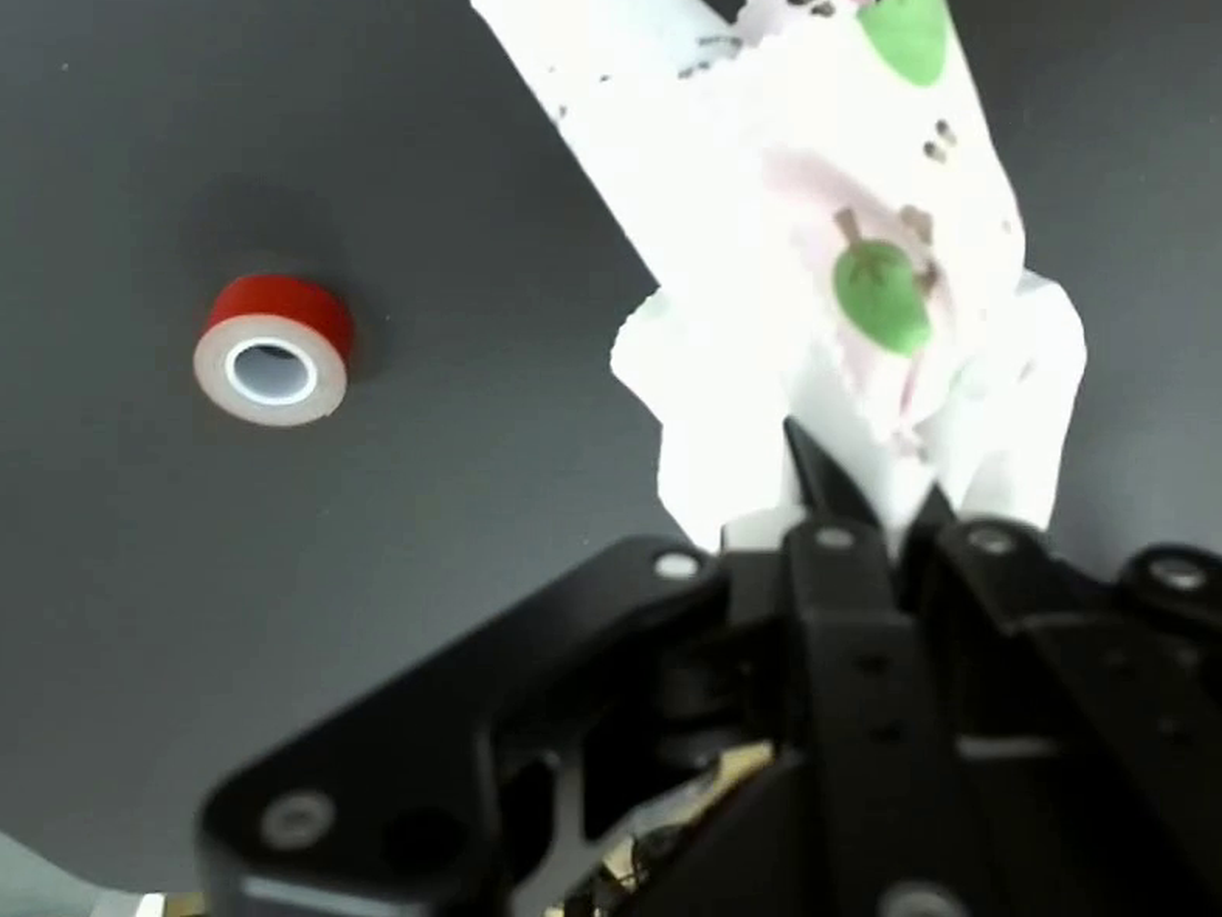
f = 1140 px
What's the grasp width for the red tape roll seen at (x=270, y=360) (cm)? Roughly 4.9 centimeters.
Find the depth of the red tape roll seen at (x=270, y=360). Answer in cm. The depth is 40.9 centimeters.
